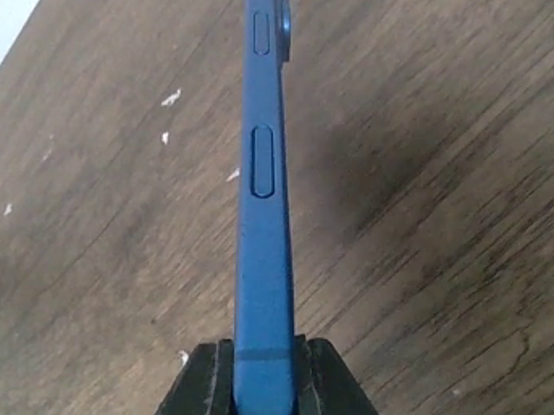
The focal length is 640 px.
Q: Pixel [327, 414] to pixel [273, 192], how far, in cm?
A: ~3.7 cm
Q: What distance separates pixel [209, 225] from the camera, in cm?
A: ~25.0 cm
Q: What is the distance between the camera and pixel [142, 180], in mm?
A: ~296 mm
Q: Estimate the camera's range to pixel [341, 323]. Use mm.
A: ~192 mm
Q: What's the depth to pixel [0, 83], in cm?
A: ~50.3 cm
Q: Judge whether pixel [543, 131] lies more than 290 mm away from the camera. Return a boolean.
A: false
